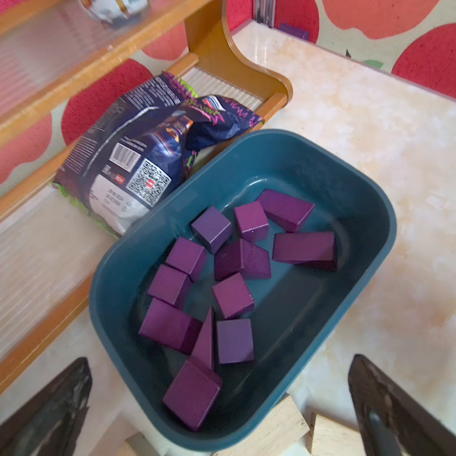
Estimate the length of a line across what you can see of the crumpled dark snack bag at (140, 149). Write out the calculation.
Physical span ≈ 17.4 cm
Edges: (79, 200), (206, 96)
Span in the image = √((206 − 79)² + (200 − 96)²) = 164 px
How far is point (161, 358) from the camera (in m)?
0.23
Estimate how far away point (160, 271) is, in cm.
24.0
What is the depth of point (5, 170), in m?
0.36
